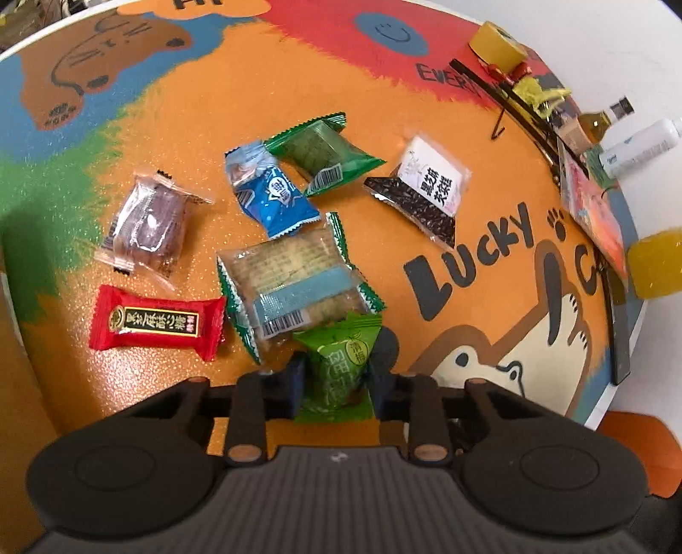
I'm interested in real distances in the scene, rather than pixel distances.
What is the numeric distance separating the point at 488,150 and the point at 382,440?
28.2 centimetres

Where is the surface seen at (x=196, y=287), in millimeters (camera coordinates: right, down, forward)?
(-76, 1, 160)

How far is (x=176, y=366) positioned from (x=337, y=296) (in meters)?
0.09

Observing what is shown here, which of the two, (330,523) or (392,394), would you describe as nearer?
(330,523)

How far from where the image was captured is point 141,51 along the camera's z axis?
0.17 meters

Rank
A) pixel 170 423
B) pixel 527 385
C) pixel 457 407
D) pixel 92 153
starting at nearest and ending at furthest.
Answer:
pixel 170 423, pixel 457 407, pixel 92 153, pixel 527 385

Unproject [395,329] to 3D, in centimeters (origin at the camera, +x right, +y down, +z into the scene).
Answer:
(3.6, 2.8, 19.5)

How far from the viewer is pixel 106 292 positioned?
13.2 cm

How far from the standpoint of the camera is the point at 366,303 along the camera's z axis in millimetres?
182

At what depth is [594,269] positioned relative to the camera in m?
0.32

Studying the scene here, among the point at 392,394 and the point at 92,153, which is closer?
the point at 392,394

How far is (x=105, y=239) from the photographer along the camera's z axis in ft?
0.43

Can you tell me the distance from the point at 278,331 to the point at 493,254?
189 millimetres

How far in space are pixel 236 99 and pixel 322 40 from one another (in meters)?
0.12

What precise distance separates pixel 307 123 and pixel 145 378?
0.569ft

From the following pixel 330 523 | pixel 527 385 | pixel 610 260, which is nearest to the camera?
pixel 330 523

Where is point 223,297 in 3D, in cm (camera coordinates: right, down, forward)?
(-5.8, 0.7, 15.7)

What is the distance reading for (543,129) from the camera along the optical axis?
0.34 meters

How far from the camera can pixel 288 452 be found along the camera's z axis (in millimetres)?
60

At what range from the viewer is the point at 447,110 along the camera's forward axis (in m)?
0.27

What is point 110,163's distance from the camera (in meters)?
0.15

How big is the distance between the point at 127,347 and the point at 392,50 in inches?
13.93
